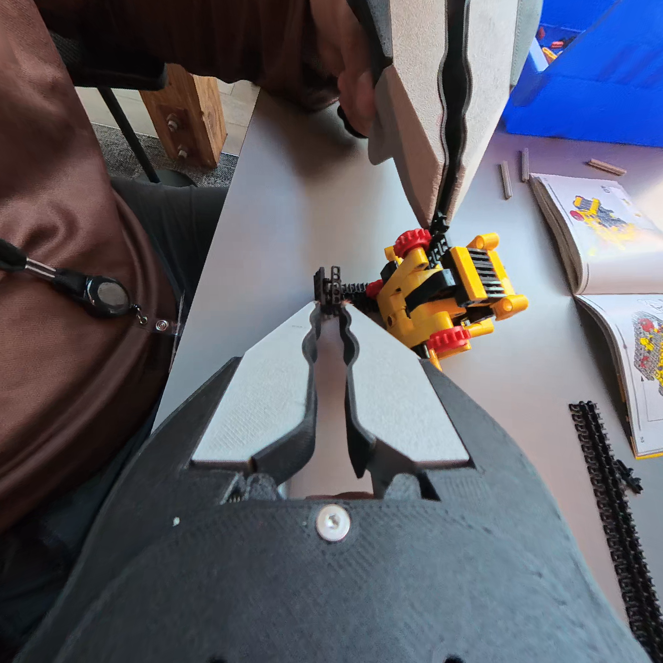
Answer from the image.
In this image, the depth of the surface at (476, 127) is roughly 4.8 inches.
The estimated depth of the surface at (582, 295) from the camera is 8.6 inches.
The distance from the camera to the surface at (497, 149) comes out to 10.2 inches.
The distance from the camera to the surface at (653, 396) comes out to 7.5 inches.
